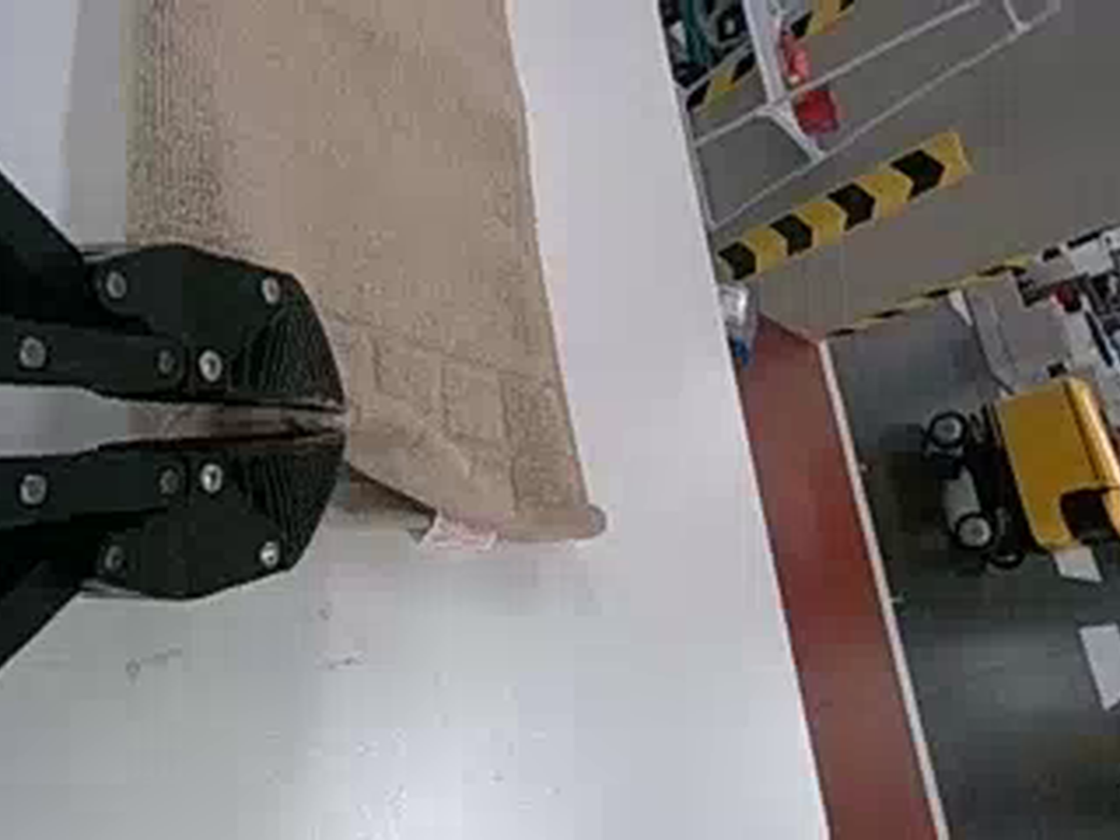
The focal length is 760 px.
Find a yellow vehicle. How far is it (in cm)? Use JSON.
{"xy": [1037, 477], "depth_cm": 347.4}
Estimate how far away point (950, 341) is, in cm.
521.5
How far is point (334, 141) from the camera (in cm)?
26.4
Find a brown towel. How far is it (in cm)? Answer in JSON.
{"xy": [327, 120], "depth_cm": 26.5}
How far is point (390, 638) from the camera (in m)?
0.229
